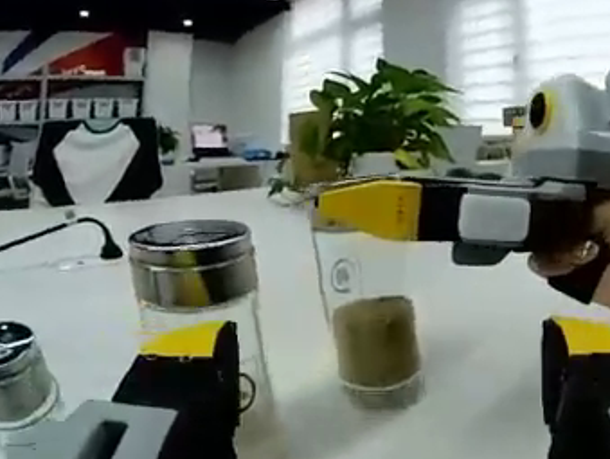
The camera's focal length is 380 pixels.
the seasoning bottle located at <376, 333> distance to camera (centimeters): 20
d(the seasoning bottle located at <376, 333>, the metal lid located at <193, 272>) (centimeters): 11
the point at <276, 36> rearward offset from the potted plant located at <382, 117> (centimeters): 343
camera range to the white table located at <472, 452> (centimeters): 16
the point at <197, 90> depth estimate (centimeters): 500
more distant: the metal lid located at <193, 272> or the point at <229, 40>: point at <229, 40>
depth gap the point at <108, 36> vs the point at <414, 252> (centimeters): 373
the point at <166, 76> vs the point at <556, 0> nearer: point at <556, 0>
